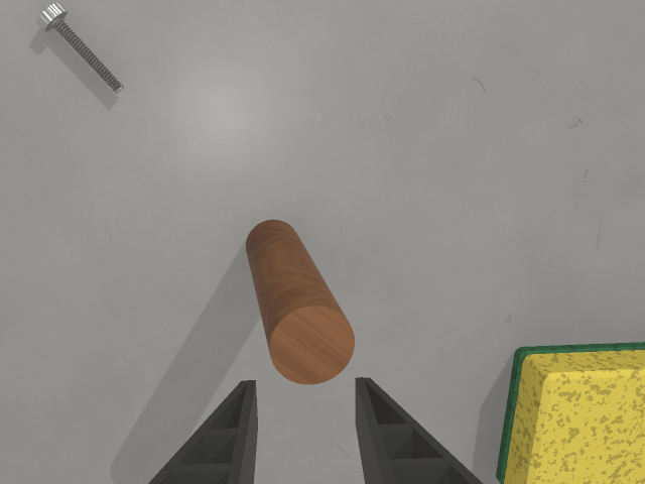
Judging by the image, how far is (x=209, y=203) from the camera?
20.5cm

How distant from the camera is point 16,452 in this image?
8.54 inches

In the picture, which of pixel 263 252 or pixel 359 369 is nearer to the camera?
pixel 263 252

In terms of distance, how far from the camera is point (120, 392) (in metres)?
0.218

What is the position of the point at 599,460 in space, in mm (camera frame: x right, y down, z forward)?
(113, 90, 240)

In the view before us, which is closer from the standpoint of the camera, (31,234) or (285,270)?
(285,270)

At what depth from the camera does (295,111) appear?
7.96 inches

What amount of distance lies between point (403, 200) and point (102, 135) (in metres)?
0.112

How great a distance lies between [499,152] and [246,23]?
0.106 meters

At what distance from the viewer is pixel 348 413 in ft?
0.791

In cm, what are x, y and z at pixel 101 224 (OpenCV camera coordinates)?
(-7.9, -0.6, 19.9)

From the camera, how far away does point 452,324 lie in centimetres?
23.9

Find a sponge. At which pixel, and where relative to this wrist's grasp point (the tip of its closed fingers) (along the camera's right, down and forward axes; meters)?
(612, 414), offset (0.120, 0.031, 0.099)

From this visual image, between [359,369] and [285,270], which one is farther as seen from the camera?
[359,369]

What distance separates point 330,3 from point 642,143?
0.136 meters

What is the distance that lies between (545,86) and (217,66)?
0.401 ft

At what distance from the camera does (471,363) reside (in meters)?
0.246

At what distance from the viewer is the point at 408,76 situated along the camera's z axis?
0.207 meters

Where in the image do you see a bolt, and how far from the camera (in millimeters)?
(56, 22), 173 millimeters

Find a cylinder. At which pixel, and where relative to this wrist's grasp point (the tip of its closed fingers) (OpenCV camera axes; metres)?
(296,307), offset (-0.002, -0.023, -0.003)
